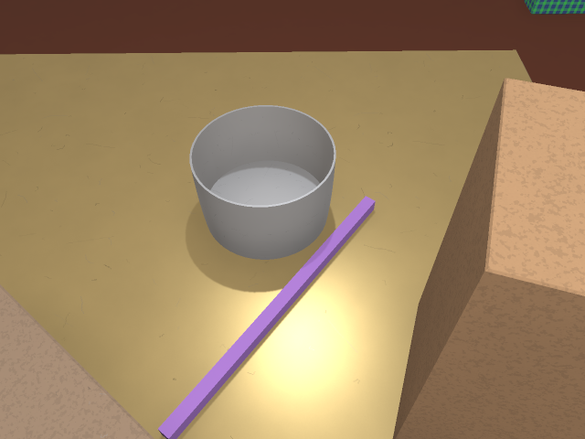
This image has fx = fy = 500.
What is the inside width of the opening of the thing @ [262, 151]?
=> around 10.8 cm
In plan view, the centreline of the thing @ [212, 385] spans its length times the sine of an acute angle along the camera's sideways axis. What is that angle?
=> around 38°
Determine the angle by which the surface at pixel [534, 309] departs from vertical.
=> around 0°
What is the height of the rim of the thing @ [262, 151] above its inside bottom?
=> around 6.0 cm
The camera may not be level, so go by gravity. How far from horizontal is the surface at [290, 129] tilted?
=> around 89°
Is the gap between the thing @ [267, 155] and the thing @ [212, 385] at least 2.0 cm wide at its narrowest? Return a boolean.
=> false
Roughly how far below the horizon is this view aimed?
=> around 51°
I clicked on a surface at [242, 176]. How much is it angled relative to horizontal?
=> around 0°
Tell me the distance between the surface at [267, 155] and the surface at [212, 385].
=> around 21.4 cm
